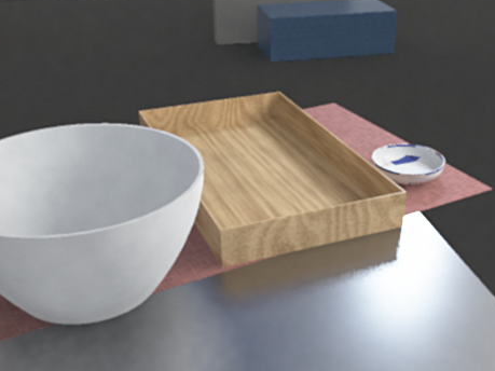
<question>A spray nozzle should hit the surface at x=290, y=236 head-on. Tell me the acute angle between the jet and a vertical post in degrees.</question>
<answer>90 degrees</answer>
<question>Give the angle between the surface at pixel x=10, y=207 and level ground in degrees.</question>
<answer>66 degrees</answer>
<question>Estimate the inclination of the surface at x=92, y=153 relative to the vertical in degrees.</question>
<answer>14 degrees</answer>
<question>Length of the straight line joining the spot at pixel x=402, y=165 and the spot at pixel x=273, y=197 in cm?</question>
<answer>17cm</answer>
